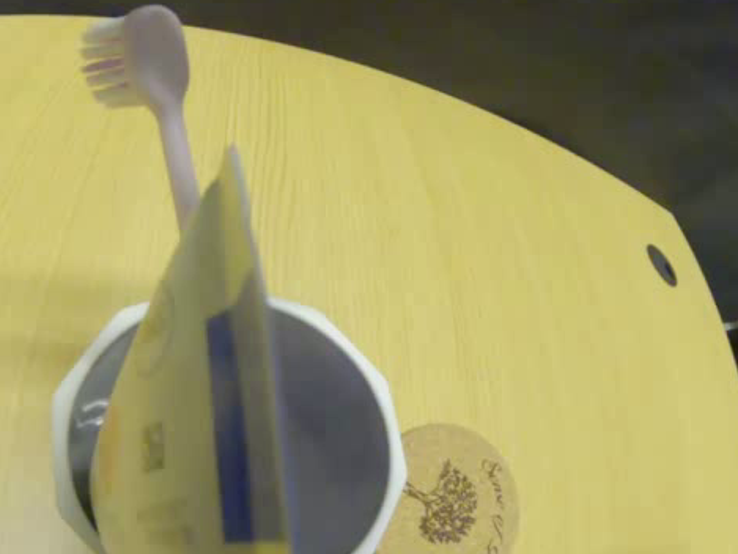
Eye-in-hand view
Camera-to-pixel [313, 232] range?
around 302 mm

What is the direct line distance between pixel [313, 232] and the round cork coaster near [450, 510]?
around 193 mm

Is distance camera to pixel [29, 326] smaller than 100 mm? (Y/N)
N

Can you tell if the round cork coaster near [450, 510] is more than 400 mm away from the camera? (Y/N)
N

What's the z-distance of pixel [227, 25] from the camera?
around 430 mm

